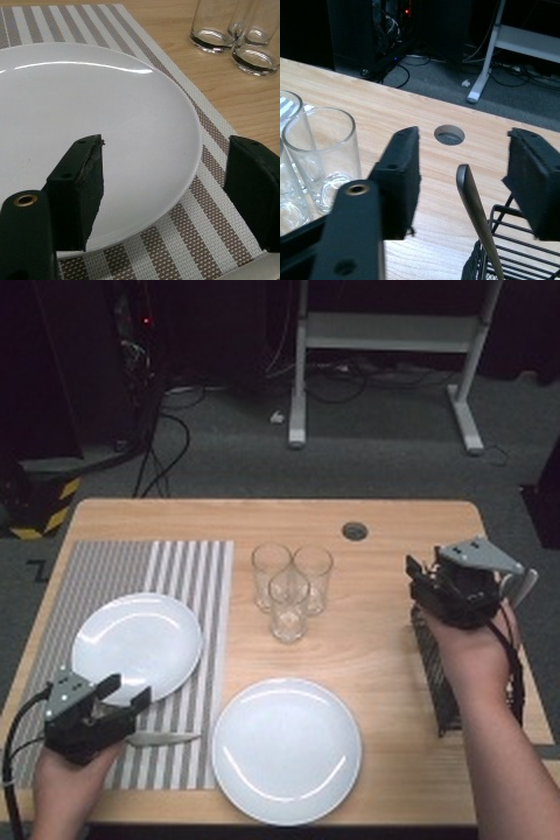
<question>Which is further off, point (445,245) or point (376,54)?
[a] point (445,245)
[b] point (376,54)</question>
<answer>b</answer>
<question>Please determine whether point (306,215) is closer to the camera than point (441,89).
[a] Yes
[b] No</question>
<answer>a</answer>
<question>Looking at this photo, what's the depth of point (417,265)?
[a] 533mm
[b] 1098mm
[c] 126mm
[d] 259mm</question>
<answer>d</answer>
